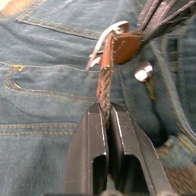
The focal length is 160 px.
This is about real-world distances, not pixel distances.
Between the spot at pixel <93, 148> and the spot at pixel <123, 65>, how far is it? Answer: 10.7 centimetres
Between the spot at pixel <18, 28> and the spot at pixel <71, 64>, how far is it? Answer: 12.8 centimetres
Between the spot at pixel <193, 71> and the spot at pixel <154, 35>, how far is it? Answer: 4.8 centimetres
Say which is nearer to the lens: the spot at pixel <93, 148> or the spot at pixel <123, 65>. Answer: The spot at pixel <93, 148>
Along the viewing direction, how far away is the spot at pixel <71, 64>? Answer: 17.0 centimetres
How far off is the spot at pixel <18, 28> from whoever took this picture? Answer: 23.1 centimetres
